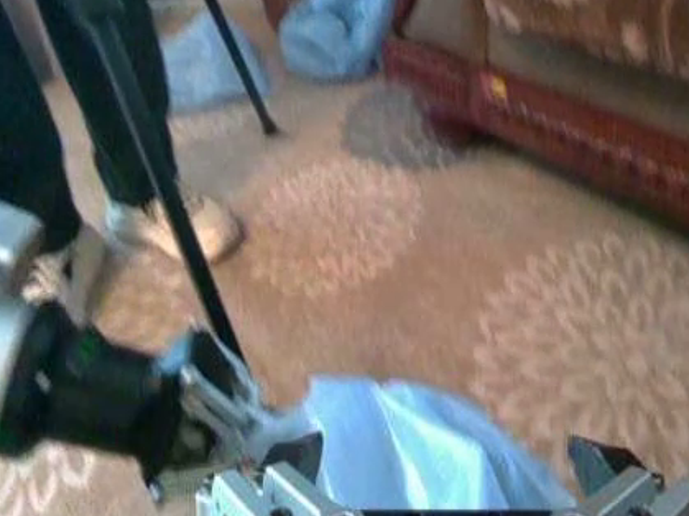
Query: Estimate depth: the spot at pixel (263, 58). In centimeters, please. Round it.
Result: about 157 centimeters
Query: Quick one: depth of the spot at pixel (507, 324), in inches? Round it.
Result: about 30 inches
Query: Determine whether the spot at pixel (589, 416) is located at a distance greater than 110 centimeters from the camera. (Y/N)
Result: N
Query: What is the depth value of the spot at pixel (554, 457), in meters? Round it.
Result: about 0.60 meters
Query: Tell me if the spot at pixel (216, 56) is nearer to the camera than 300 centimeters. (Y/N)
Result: Y
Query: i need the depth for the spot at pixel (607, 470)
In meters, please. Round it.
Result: about 0.16 meters
